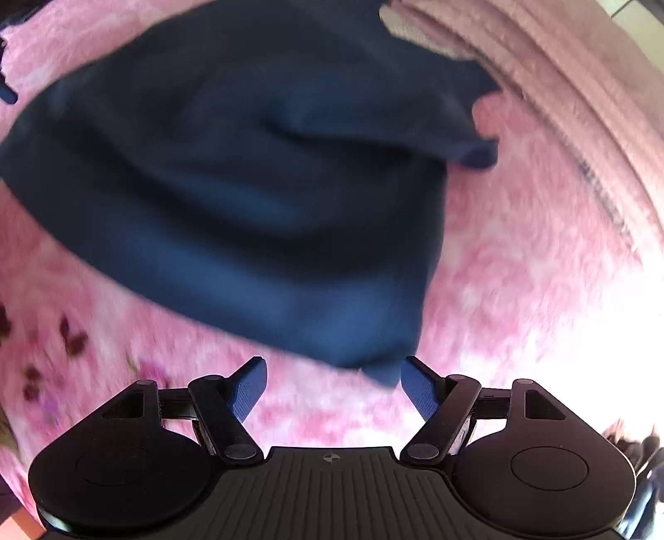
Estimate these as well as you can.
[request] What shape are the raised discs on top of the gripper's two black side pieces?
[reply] round
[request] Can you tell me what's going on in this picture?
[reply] A black two-fingered gripper is held over a dark blue piece of cloth spread on a pink floral surface, with a folded pink cloth at the upper right.
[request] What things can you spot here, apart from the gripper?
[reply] dark blue cloth, pink floral fabric, folded pink cloth
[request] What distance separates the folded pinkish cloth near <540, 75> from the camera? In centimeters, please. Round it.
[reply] 38
